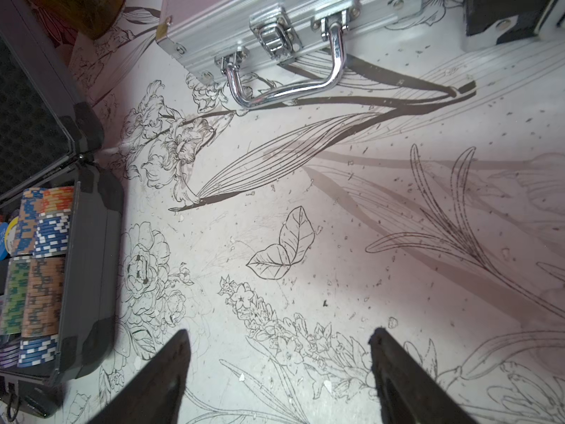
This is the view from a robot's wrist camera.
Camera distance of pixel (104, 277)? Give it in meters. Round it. 0.26 meters
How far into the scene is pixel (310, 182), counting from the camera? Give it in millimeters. 188 millimeters
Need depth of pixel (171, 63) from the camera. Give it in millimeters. 303 millimeters
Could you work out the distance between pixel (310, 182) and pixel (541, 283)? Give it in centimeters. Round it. 14 centimeters
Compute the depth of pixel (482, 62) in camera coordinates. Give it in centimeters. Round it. 15 centimeters
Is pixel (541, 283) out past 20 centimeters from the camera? no
